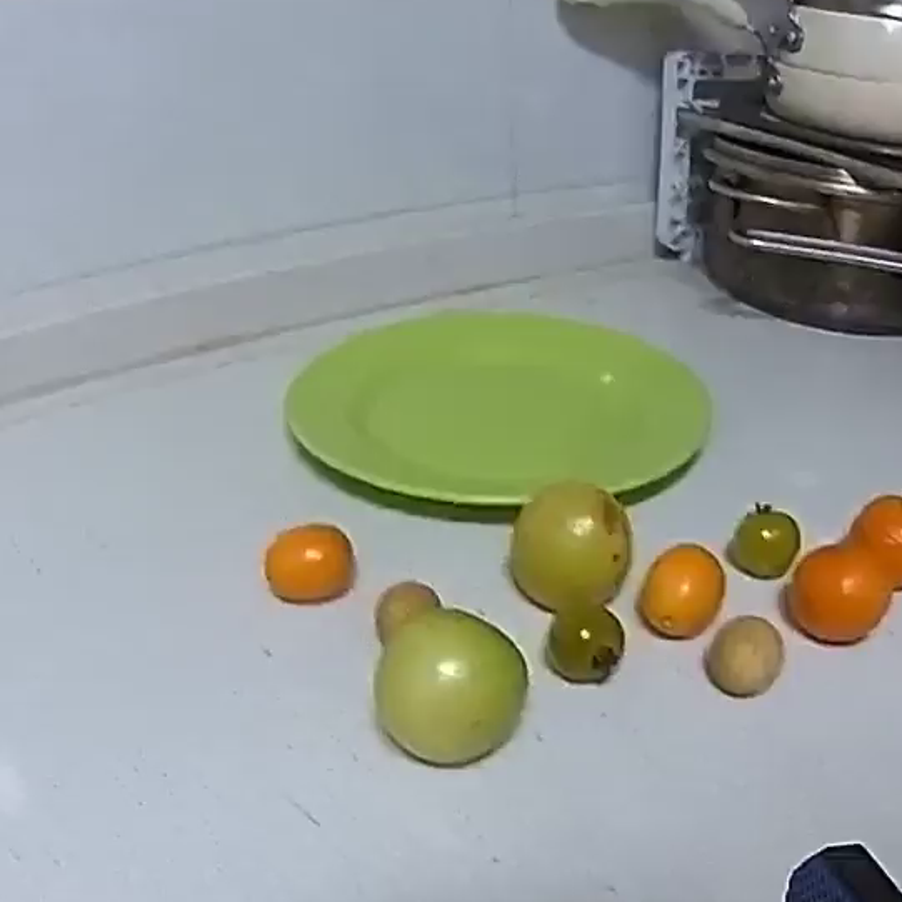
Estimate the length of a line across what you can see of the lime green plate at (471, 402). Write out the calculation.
Real size ≈ 21.9 cm
Edge pixels: (285, 409), (711, 409)
Size in the image = 711 − 285 = 426 px
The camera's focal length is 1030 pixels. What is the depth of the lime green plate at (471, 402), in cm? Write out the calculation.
Depth = focal length × real size ÷ size in the image = 1030 × 21.9 ÷ 426 = 53.0 cm
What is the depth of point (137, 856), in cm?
30.9
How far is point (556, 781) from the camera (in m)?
0.328
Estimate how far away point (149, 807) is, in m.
0.327
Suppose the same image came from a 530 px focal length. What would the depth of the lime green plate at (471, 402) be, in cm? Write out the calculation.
Depth = focal length × real size ÷ size in the image = 530 × 21.9 ÷ 426 = 27.2 cm
